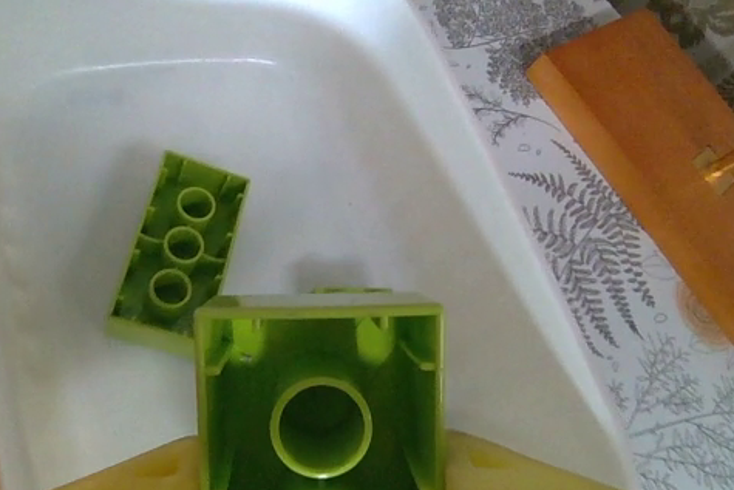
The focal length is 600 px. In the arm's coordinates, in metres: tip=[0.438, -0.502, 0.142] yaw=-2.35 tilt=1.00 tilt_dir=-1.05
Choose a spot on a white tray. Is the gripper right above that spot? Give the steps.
White tray: at (93, 44)
Where the gripper would land: (324, 465)
Gap right in the picture ≈ -0.053 m
Gap up in the picture ≈ 0.159 m
Picture right, in the arm's axes = (cos(yaw), sin(yaw)) = (cos(-2.35), sin(-2.35)) = (-0.703, -0.711)
Picture up, in the arm's axes = (-sin(yaw), cos(yaw)) = (0.711, -0.703)
Move = gap right × picture right + gap up × picture up = -0.053 × (-0.703, -0.711) + 0.159 × (0.711, -0.703) = (0.150, -0.074) m
Target = tip + move = (0.438, -0.502) + (0.150, -0.074) = (0.588, -0.576) m
Length of the move = √(0.150² + (-0.074)²) = 0.167 m
Lined up (within 0.02 m)? 0.167 ≥ 0.02, so no
